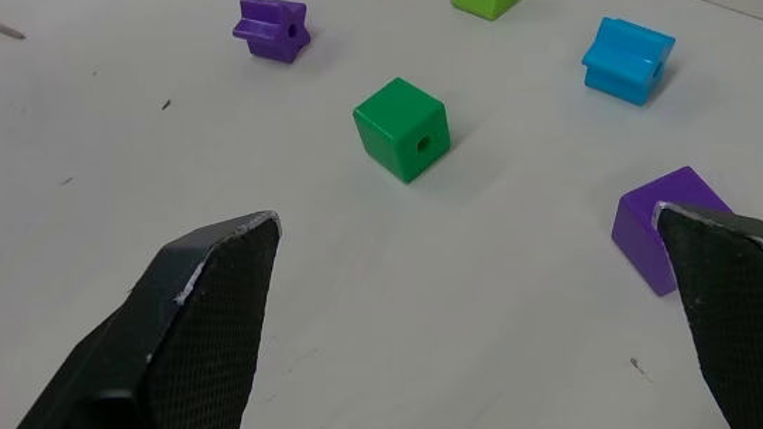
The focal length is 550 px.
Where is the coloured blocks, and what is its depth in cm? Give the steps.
Location: (401, 129)
Edge pixels: (375, 92), (433, 163)
Size in the image = sqrt((433 - 375)^2 + (163 - 92)^2) = 92 px
True size ≈ 3.9 cm
Depth = focal length * true size / size in the image = 550 * 3.9 / 92 = 23.3 cm
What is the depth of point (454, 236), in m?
0.22
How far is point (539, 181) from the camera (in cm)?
22.9
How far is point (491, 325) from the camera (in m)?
0.19
